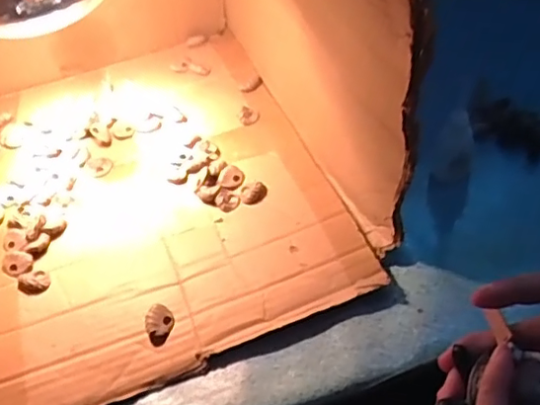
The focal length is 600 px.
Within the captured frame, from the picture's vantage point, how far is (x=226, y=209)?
19.34 inches

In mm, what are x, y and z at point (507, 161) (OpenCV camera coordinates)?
(202, -35, 501)

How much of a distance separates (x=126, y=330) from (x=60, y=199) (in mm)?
144

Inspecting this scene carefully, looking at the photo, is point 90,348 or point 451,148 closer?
point 90,348

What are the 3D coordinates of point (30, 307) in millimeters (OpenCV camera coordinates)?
(-174, 77, 438)

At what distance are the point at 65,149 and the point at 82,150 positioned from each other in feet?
0.061

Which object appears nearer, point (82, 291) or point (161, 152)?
point (82, 291)

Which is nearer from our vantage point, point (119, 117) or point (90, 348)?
point (90, 348)

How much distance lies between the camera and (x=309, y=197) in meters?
0.484

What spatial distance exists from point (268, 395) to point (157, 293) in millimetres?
113

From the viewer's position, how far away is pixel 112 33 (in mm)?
607

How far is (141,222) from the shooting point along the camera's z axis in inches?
19.29

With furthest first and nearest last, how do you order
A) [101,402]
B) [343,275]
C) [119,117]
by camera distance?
1. [119,117]
2. [343,275]
3. [101,402]

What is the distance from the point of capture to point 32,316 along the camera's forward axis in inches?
17.04

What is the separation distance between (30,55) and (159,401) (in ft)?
1.243

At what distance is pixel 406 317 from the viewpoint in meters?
0.418

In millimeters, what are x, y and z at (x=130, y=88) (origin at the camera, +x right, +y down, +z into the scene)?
(-137, -112, 591)

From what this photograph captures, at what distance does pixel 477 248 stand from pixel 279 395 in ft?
0.615

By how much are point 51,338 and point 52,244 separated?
0.087m

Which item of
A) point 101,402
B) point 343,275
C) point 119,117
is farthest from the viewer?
point 119,117

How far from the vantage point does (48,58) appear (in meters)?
0.608

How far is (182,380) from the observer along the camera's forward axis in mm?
405

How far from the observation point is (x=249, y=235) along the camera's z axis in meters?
0.468
